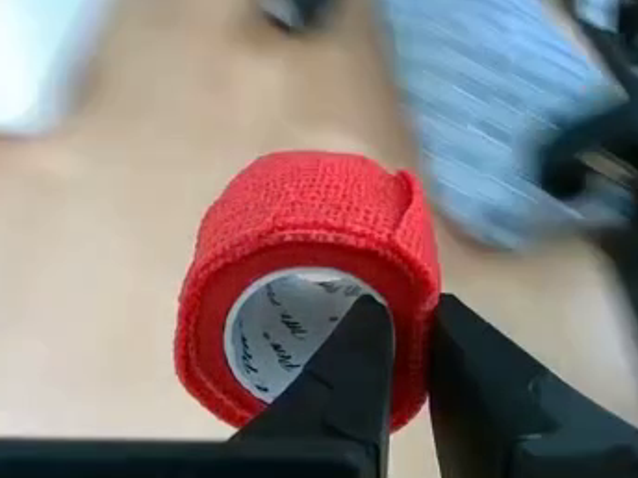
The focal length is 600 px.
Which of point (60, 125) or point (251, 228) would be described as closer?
point (251, 228)

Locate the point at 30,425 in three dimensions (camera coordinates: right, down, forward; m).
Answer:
(-0.129, 0.083, 0.275)

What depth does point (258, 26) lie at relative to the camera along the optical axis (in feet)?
1.915

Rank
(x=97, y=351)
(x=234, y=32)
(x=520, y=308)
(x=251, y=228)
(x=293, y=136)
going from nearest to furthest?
(x=251, y=228)
(x=97, y=351)
(x=520, y=308)
(x=293, y=136)
(x=234, y=32)

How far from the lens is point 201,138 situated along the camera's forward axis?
444mm

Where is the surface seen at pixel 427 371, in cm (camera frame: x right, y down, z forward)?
(1.7, 2.1, 9.6)

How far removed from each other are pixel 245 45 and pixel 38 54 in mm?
235

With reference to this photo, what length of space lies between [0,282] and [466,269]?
278mm

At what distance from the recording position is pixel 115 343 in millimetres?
313

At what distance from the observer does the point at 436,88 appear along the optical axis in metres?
0.469

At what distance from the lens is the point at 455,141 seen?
427 mm

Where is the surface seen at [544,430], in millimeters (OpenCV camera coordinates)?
(23, 20, 61)

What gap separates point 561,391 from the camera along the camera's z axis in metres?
0.070

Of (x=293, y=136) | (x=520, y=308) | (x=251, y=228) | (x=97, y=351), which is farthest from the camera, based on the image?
(x=293, y=136)

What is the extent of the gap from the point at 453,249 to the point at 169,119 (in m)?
0.231

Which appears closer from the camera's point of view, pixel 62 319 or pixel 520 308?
pixel 62 319

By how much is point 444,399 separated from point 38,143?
39.2cm

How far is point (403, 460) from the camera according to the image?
0.972 ft

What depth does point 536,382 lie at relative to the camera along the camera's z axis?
72 mm

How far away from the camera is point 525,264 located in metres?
0.414

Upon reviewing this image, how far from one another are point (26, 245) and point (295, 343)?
0.290 meters

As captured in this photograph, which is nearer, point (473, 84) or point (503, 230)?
point (503, 230)

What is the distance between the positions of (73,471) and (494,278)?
385 millimetres
